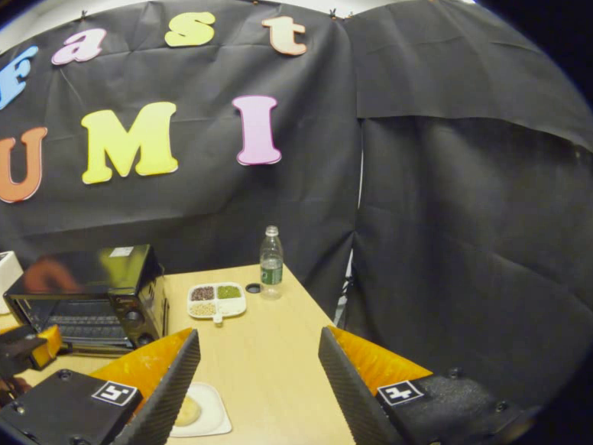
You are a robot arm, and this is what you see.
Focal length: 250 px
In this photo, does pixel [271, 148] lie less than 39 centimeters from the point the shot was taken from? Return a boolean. False
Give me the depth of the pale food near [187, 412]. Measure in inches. 9.6
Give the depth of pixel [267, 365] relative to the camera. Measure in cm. 40.3
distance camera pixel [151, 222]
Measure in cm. 74.0
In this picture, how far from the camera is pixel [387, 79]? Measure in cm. 77.7
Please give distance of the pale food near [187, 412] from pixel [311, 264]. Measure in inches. 33.2
